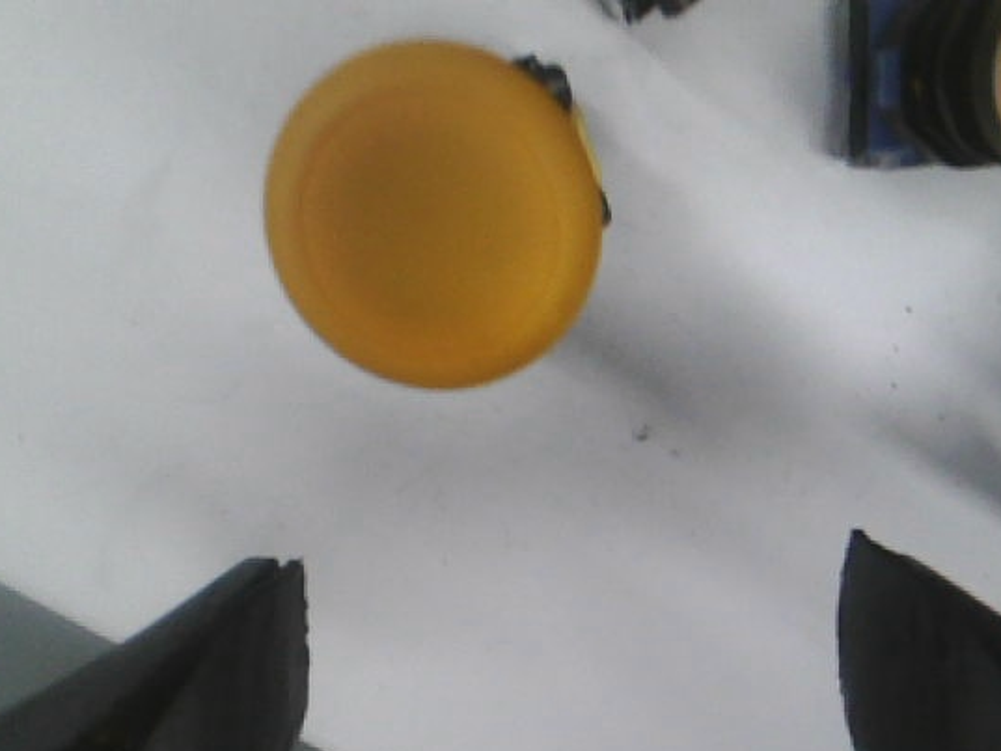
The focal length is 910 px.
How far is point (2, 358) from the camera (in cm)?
18.2
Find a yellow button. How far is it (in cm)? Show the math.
Pixel: (433, 191)
Edges: (433, 43), (433, 386)
Size in pixels = 386 - 43 = 343 px
Physical size: about 3.8 cm
Distance = focal length * physical size / size in pixels = 910 * 3.8 / 343 = 10.1 cm
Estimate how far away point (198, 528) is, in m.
0.195
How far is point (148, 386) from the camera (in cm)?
18.5
